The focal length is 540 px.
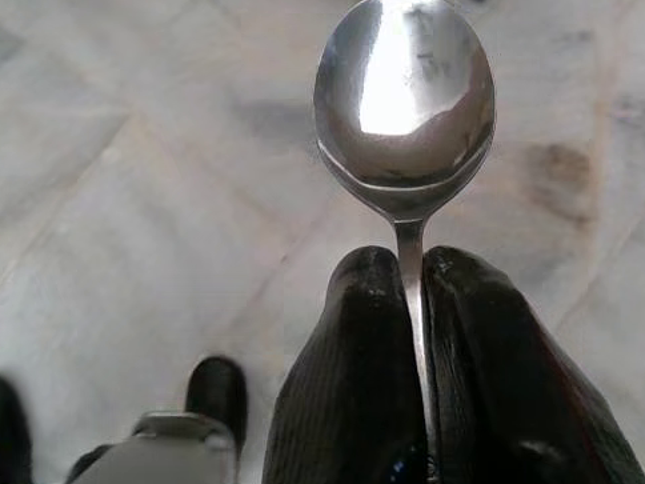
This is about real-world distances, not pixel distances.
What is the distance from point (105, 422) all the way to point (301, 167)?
1.281 feet

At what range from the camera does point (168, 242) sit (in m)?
0.673

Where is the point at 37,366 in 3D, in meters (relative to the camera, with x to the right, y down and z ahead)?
(-0.342, 0.149, 0.640)

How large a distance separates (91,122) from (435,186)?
0.695m

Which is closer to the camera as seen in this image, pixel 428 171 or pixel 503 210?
pixel 428 171

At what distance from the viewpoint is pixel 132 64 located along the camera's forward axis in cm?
72.4

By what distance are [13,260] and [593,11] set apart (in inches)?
34.59

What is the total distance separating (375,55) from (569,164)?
68.2 cm

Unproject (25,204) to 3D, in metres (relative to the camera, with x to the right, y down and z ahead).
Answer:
(-0.378, -0.047, 0.679)

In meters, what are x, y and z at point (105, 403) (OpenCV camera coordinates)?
(-0.258, 0.192, 0.634)

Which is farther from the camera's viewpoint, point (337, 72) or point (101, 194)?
point (101, 194)

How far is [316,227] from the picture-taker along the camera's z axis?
0.679m

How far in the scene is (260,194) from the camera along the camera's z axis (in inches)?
27.02

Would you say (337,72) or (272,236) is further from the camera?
(272,236)

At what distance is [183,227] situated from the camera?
26.64 inches

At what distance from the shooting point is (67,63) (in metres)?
0.725

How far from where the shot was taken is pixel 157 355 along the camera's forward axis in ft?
2.120

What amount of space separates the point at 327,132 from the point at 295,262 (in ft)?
1.841

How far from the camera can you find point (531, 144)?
709 mm

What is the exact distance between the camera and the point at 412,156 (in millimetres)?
106

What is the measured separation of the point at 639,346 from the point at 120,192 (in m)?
0.685
